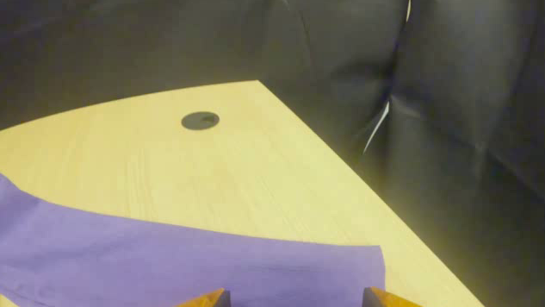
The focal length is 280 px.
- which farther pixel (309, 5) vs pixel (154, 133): pixel (309, 5)
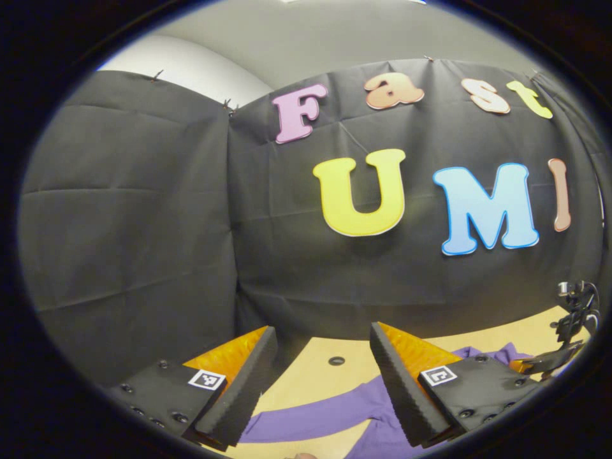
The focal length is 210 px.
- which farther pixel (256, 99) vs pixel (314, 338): pixel (256, 99)
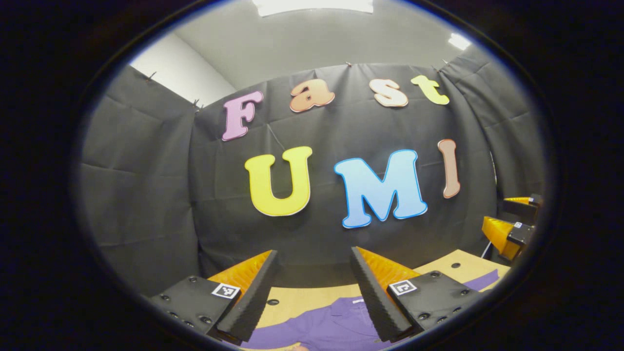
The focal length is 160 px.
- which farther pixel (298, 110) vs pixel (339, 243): pixel (298, 110)
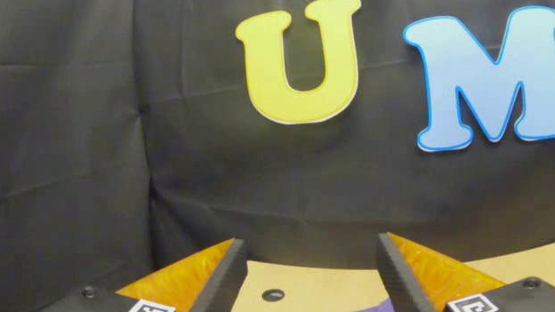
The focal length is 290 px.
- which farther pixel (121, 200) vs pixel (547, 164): pixel (121, 200)
